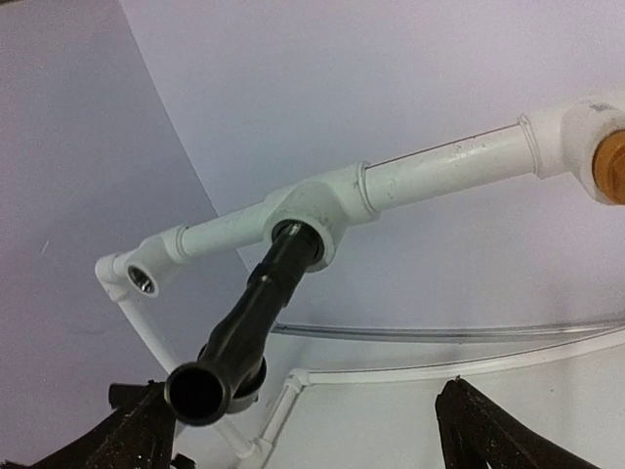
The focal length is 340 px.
So how much further back is point <547, 51> than the socket seen at <142, 281>, then? -> Around 52 millimeters, I think.
Estimate the distance between the camera and point <464, 349>. -> The depth is 509 millimeters.
What's the camera's distance to the top rail seen at <439, 166>? -> The top rail seen at <439, 166> sits about 148 millimeters away.
